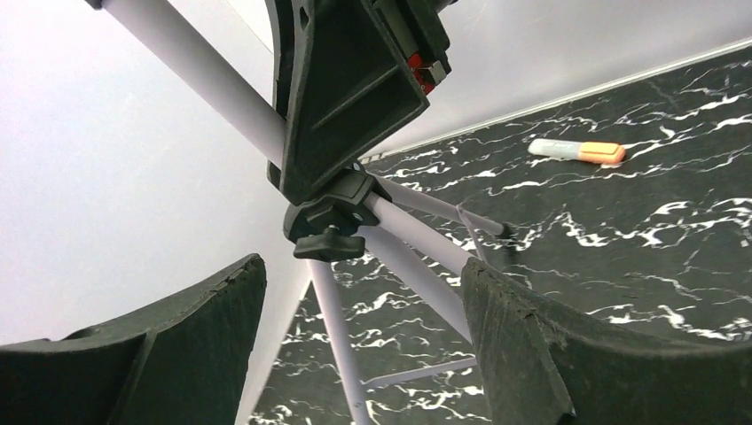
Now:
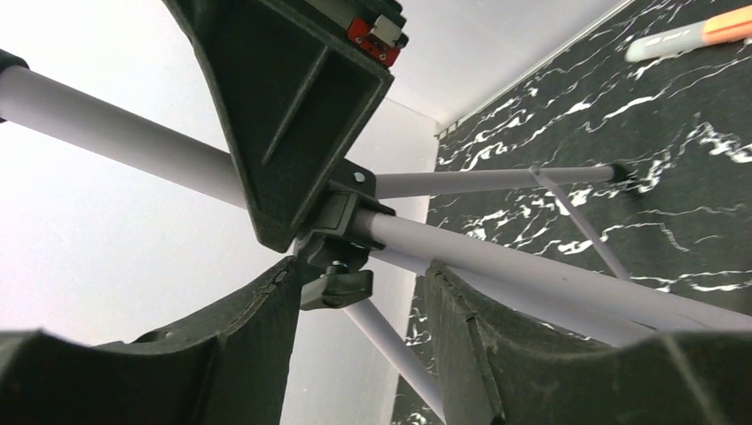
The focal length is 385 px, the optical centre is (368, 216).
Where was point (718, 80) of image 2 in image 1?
[581, 185]
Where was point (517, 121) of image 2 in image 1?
[435, 170]
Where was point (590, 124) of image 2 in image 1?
[492, 189]
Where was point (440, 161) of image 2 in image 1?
hidden
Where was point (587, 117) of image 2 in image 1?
[491, 183]
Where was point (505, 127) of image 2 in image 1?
[424, 171]
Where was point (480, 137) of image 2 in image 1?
[400, 173]
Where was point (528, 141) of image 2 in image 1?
[441, 188]
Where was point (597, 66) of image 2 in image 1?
[506, 148]
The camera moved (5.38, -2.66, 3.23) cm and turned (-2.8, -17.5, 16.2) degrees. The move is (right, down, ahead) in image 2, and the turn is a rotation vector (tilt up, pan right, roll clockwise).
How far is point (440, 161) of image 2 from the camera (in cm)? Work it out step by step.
In image 1: hidden, so can't triangulate
Depth by eye ≈ 71.1 cm
